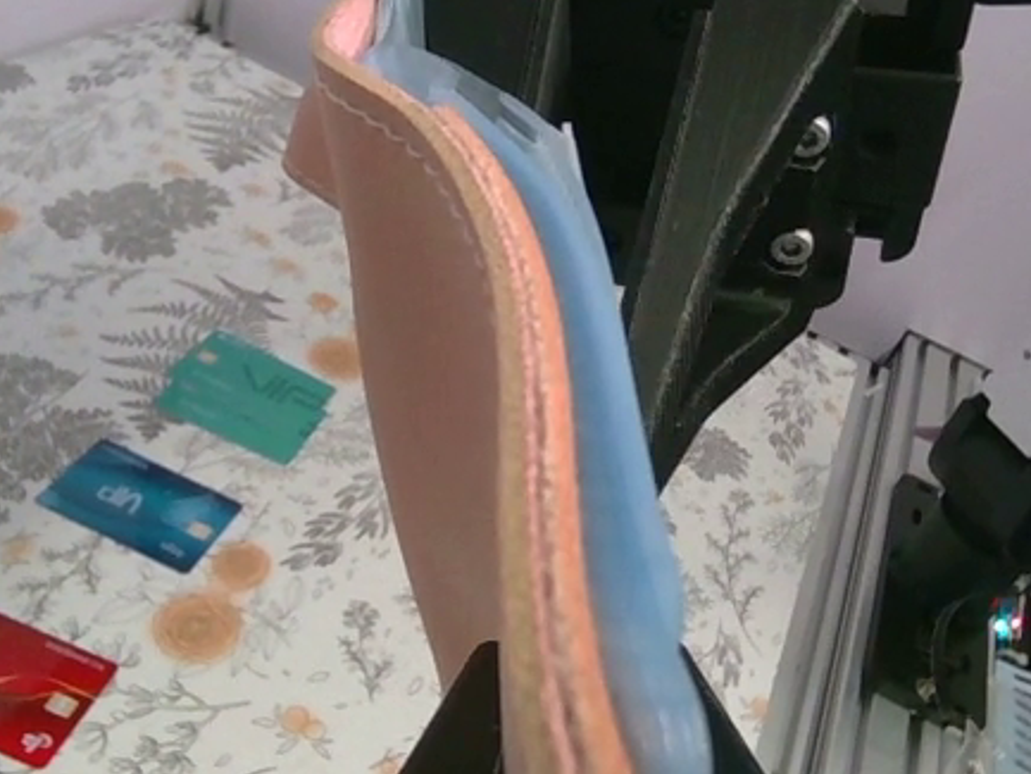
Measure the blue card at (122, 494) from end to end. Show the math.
Actual span ~ 8.2 cm
Edge pixels: (69, 469), (213, 539)
Apparent span = sqrt((213 - 69)**2 + (539 - 469)**2) = 160 px
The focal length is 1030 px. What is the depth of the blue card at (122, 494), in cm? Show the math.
Distance = focal length * actual span / apparent span = 1030 * 8.2 / 160 = 52.8 cm
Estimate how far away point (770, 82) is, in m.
0.14
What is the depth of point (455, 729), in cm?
7.4
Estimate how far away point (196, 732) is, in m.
0.44
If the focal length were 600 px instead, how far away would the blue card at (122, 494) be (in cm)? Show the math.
Distance = focal length * actual span / apparent span = 600 * 8.2 / 160 = 30.8 cm
